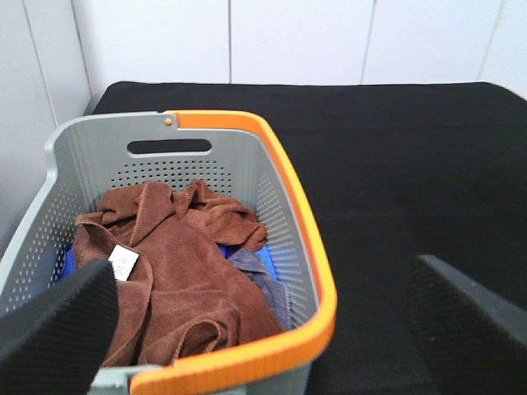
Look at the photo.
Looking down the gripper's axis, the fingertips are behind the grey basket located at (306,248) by 0.208 metres.
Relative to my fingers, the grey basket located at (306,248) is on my right.
